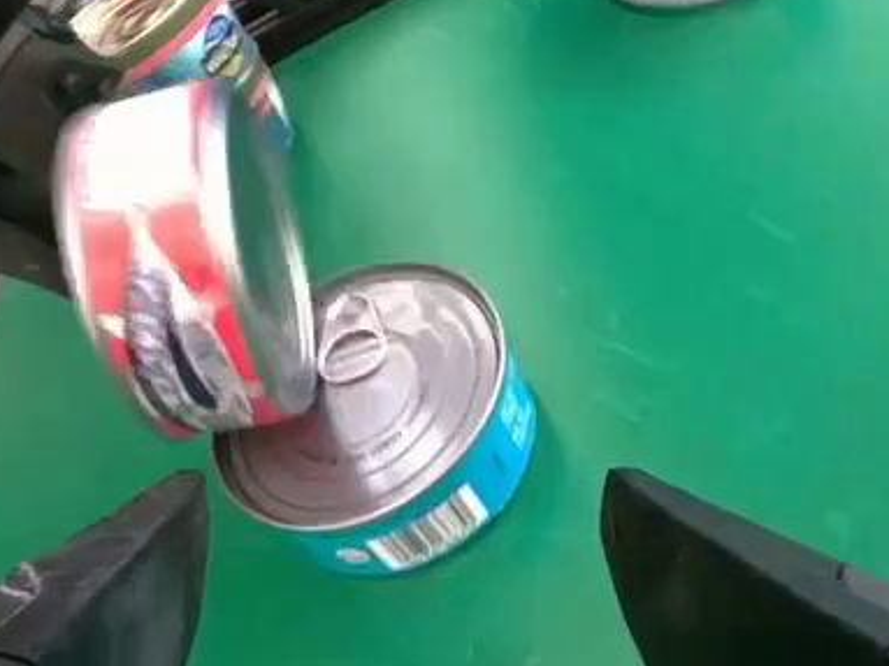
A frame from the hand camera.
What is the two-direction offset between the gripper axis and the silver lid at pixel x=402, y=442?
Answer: Right: 0.1 inches, then down: 0.9 inches
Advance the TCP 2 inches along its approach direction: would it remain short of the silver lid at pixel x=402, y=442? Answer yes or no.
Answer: Yes
